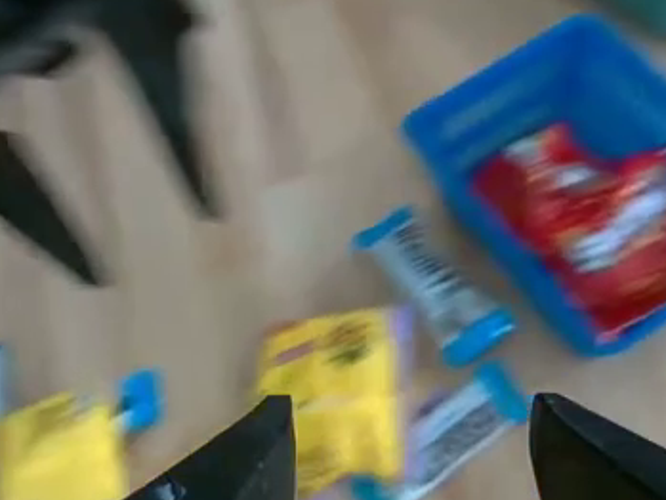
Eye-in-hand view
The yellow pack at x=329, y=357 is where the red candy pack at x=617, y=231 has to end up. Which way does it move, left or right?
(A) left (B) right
A
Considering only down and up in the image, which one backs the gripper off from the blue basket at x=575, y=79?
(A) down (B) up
A
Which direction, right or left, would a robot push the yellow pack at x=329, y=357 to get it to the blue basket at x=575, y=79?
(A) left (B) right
B
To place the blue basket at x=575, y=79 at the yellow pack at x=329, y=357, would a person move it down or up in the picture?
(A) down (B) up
A
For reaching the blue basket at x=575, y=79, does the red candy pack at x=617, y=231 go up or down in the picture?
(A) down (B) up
B
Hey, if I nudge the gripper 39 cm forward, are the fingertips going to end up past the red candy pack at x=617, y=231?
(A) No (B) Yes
B
